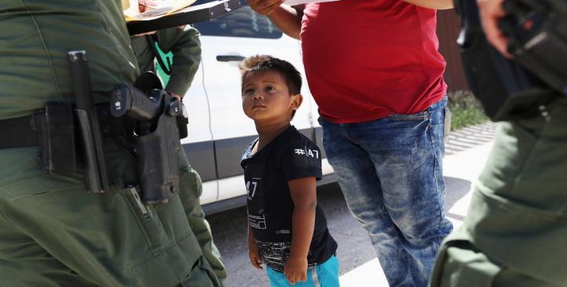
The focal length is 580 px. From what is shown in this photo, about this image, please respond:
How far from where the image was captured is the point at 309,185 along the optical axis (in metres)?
2.11

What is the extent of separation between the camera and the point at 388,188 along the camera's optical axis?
7.34 ft

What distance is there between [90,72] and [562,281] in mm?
1205

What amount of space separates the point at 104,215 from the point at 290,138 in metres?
0.86

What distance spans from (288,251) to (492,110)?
1234 mm

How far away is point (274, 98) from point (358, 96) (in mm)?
325

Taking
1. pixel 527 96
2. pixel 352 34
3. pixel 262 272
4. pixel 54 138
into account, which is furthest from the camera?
pixel 262 272

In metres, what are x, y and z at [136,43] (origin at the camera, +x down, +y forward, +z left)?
(-0.44, 2.58, 0.65)

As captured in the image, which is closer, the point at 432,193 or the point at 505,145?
the point at 505,145

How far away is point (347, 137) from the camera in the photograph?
2333 millimetres

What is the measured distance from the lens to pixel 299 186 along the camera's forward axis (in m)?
2.10

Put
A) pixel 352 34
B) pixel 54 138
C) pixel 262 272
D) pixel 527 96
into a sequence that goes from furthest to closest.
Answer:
1. pixel 262 272
2. pixel 352 34
3. pixel 54 138
4. pixel 527 96

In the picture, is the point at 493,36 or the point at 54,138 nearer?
the point at 493,36

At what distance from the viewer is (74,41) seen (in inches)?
58.7

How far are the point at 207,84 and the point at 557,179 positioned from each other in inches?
111

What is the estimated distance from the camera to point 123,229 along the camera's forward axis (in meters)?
1.52

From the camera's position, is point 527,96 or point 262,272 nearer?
point 527,96

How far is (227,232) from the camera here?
4.35m

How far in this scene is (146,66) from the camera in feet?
8.88

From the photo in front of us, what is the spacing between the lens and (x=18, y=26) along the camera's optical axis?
1.44 metres

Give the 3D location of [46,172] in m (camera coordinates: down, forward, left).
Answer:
(0.07, 1.47, 0.60)

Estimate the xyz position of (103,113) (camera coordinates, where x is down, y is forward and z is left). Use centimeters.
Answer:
(-8, 153, 47)

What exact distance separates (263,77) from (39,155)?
102cm
